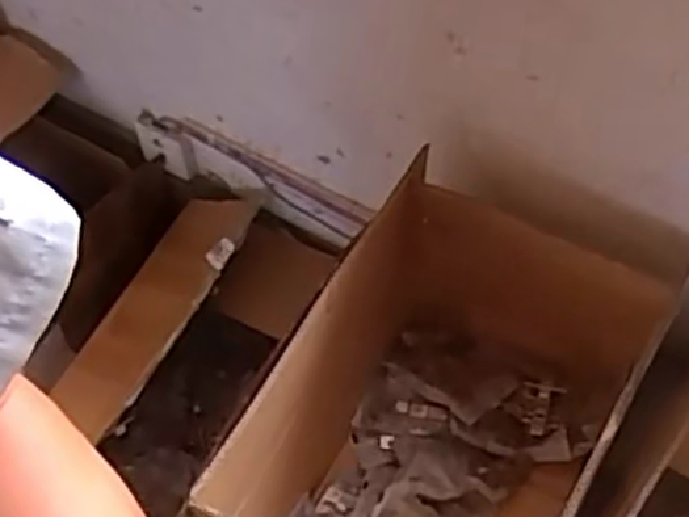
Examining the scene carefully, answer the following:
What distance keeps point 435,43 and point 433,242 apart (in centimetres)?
23.6

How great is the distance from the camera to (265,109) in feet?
4.213

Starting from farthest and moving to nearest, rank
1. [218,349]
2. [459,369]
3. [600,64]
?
[218,349]
[459,369]
[600,64]

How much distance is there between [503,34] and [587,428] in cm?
51.4

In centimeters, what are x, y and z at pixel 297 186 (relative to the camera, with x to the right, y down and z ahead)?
(-6.8, -10.3, 137.7)

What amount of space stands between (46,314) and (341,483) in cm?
90.7

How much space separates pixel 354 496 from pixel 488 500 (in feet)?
0.570

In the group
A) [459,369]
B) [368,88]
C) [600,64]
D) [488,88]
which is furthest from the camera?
[459,369]

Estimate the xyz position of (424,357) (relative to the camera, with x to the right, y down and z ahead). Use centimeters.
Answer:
(11.0, 13.7, 129.3)

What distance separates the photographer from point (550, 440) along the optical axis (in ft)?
4.008

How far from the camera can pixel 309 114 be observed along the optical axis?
1.243 m

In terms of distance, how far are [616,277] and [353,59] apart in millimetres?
398

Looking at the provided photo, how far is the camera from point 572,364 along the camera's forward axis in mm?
1239

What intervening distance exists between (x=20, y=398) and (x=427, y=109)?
29.80 inches

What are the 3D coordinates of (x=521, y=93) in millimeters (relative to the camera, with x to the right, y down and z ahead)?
(188, -174, 1010)

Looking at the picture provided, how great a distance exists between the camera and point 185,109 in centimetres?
138.4

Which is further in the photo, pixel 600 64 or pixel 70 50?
pixel 70 50

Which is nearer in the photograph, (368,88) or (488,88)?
(488,88)

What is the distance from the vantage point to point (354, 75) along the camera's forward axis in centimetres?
113.9

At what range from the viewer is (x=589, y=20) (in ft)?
2.924

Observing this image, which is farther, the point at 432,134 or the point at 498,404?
the point at 498,404

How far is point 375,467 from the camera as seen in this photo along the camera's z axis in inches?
48.77

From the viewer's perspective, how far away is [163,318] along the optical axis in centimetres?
132.1
